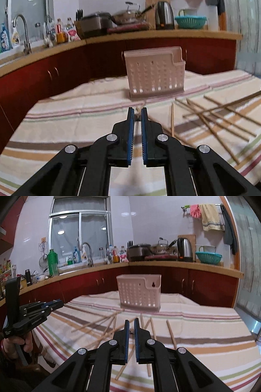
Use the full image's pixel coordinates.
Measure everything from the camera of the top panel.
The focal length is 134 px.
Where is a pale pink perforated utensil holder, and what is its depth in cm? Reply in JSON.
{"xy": [154, 73], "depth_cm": 38.5}
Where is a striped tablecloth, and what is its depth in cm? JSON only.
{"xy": [73, 134], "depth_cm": 28.2}
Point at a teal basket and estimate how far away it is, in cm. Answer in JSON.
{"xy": [190, 22], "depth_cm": 93.5}
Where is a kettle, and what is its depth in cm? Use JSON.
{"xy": [164, 15], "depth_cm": 85.8}
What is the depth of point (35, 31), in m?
1.053
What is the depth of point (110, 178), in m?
0.176
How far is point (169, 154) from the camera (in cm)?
6.0
